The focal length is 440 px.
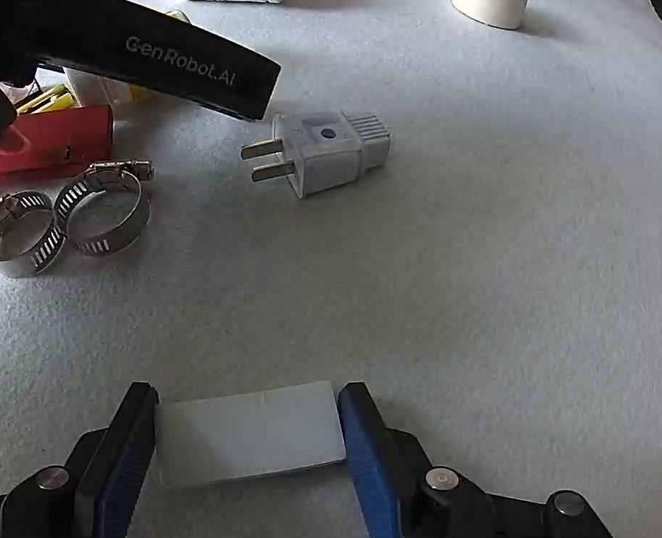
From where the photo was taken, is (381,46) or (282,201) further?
(381,46)

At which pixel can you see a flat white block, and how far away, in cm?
[252, 443], 10.9 cm

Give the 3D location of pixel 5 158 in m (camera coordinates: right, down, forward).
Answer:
(-0.136, -0.049, 0.148)

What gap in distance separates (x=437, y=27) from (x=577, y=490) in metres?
0.258

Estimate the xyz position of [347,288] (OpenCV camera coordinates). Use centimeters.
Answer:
(0.6, 0.6, 14.8)

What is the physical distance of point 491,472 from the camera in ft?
0.396

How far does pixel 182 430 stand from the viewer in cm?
10.6

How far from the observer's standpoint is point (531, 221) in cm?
17.2

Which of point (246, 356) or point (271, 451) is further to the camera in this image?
point (246, 356)

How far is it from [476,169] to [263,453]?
14.3 centimetres

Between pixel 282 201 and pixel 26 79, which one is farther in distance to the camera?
pixel 282 201

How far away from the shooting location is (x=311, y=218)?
0.531ft

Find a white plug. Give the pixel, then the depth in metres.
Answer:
(324, 147), 0.157 metres

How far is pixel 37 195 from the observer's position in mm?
147

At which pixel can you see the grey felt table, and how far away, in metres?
(460, 291), 0.152 metres

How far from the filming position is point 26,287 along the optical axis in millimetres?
137

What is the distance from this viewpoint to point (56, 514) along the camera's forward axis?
2.27 inches

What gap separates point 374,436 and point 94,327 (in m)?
0.098

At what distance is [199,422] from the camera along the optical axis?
108 mm

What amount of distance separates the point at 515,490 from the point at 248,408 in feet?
0.286
